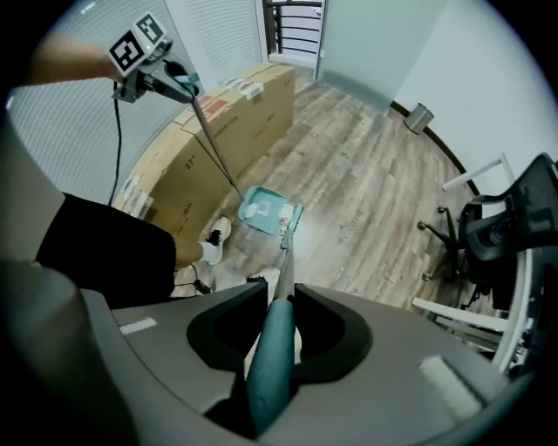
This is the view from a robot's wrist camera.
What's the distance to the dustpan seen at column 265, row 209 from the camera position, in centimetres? 78.8cm
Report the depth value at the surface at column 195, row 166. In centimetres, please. 48.1cm
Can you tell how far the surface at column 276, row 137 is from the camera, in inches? 34.1in
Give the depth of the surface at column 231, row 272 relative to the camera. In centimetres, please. 72.1cm
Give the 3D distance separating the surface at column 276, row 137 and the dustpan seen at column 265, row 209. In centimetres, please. 55.2cm
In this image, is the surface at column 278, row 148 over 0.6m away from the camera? yes
